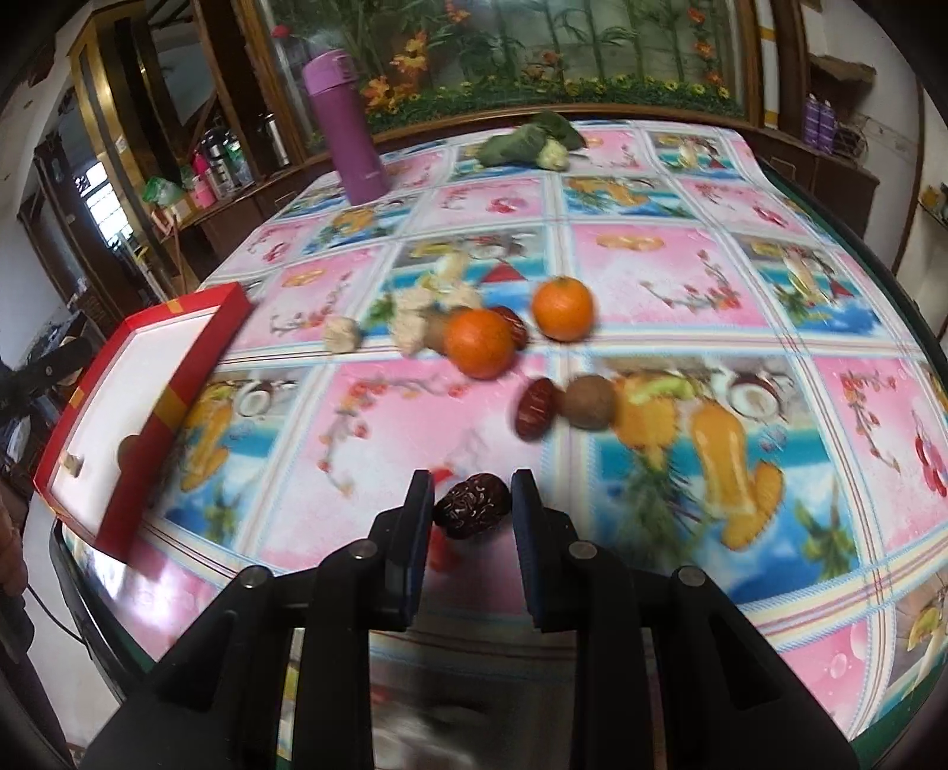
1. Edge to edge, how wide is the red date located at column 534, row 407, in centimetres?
1.8 centimeters
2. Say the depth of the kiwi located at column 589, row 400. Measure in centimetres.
14.0 centimeters
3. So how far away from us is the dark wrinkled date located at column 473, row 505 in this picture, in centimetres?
11.6 centimeters
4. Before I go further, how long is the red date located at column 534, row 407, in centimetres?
2.8 centimeters
